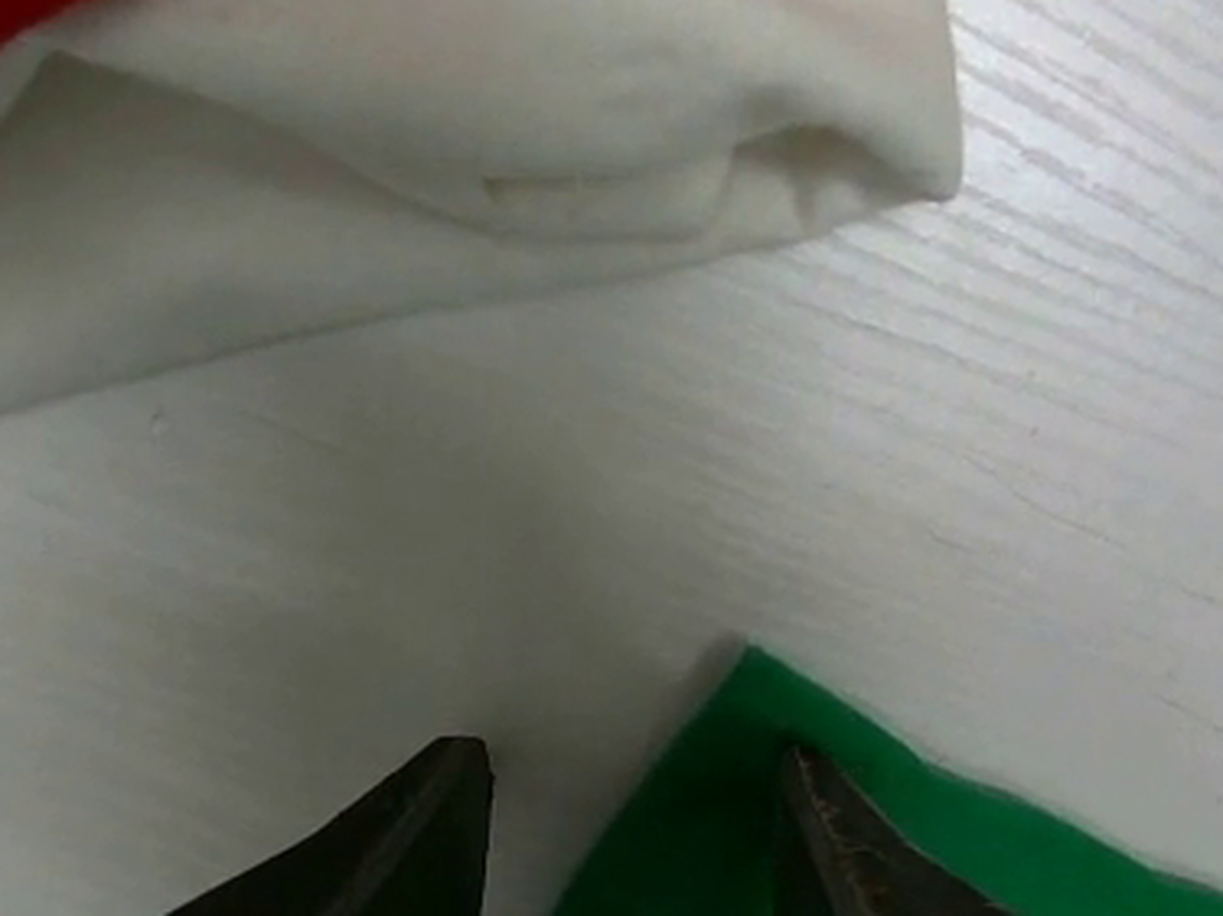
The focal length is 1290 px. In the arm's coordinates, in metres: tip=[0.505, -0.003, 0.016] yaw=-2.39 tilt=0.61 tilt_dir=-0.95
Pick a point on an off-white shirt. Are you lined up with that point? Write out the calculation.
Off-white shirt: at (468, 128)
Spot straight below the gripper: (622, 759)
Error right in the picture ≈ -0.012 m
Error up in the picture ≈ 0.068 m
Picture right, in the arm's axes = (cos(yaw), sin(yaw)) = (cos(-2.39), sin(-2.39)) = (-0.731, -0.683)
Picture up, in the arm's axes = (-sin(yaw), cos(yaw)) = (0.683, -0.731)
Move = error right × picture right + error up × picture up = -0.012 × (-0.731, -0.683) + 0.068 × (0.683, -0.731) = (0.055, -0.042) m
New position = tip + move = (0.505, -0.003) + (0.055, -0.042) = (0.560, -0.045) m
Distance to move = √(0.055² + (-0.042)²) = 0.069 m
Lined up (within 0.02 m)? 0.069 ≥ 0.02, so no
